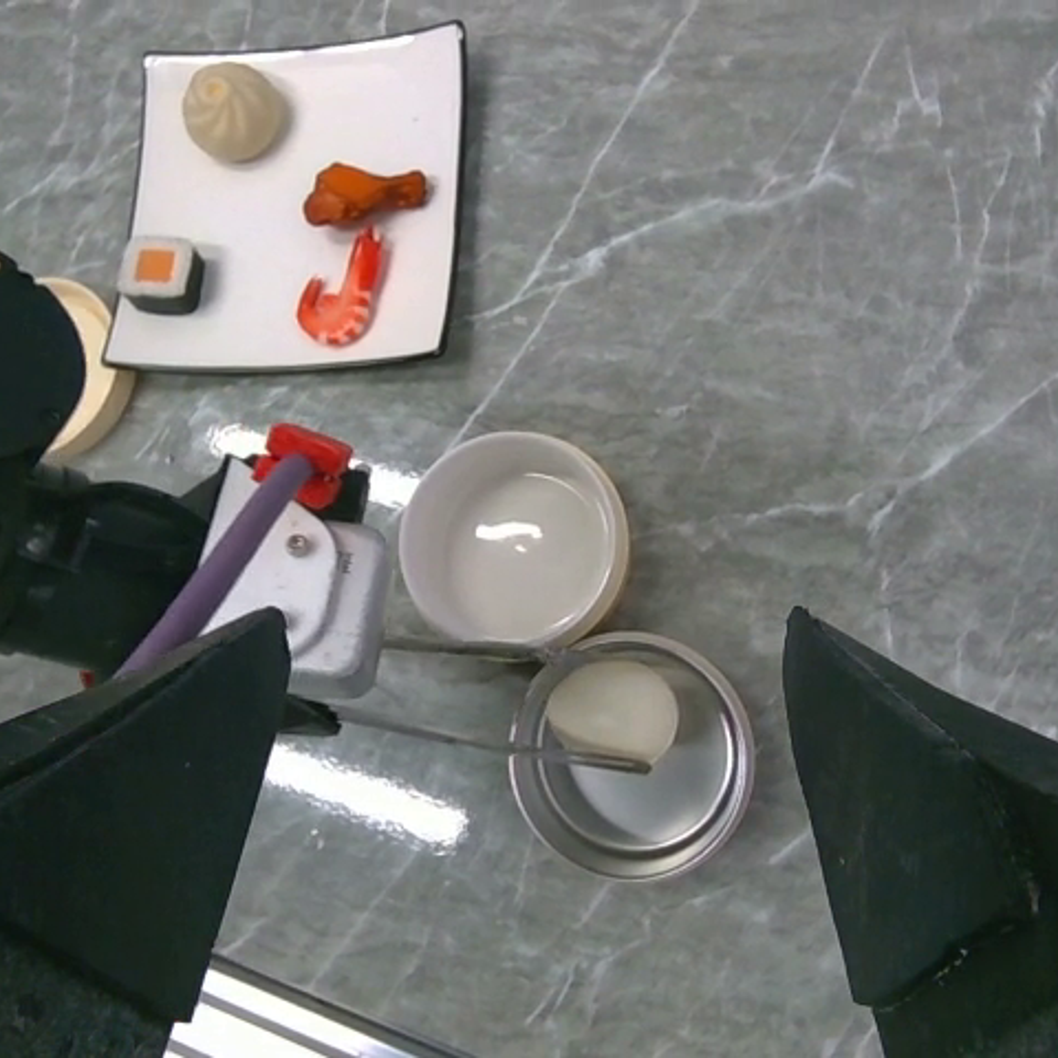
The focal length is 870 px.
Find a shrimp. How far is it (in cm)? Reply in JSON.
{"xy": [331, 318], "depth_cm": 50.3}
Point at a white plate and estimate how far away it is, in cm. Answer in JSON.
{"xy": [375, 104], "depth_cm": 53.1}
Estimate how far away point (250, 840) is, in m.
0.48
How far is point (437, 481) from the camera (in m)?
0.44
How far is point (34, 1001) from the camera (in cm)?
8.1
